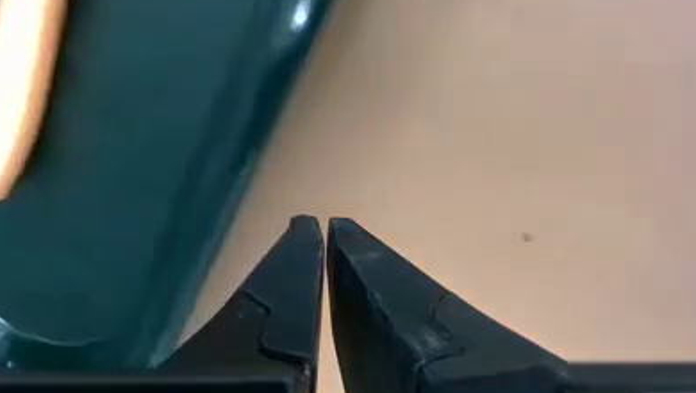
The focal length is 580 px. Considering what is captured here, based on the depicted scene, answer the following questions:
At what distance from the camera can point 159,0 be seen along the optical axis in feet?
0.574

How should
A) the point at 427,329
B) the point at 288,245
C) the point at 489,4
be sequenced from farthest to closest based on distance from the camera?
the point at 489,4 → the point at 288,245 → the point at 427,329

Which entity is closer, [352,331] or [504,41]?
[352,331]

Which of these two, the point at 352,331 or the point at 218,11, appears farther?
the point at 218,11

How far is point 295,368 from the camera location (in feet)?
0.191

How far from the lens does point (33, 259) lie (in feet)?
0.727

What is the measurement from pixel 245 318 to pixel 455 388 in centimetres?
2.5

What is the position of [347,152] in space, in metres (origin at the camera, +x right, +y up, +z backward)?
(-0.001, 0.014, -0.189)

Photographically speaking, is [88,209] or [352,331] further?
[88,209]

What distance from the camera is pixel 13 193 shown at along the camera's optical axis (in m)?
0.214

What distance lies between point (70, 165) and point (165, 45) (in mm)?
62

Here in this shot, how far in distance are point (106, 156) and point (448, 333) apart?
0.165 m

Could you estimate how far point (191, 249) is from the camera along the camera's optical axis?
0.646ft

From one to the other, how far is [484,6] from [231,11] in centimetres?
7.5

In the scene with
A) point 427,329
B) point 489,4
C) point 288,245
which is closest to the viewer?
point 427,329

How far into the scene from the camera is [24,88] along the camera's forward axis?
0.612 ft

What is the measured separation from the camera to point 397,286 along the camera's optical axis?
0.256ft

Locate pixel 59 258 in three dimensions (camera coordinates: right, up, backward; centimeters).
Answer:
(-11.3, -2.4, -21.7)

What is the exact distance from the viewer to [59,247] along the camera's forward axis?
0.709 feet

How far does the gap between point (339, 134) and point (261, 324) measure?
0.125 m

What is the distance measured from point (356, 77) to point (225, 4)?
0.046 m

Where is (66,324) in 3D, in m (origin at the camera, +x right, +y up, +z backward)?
(-0.114, -0.052, -0.225)

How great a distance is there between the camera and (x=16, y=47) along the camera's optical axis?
0.181 m
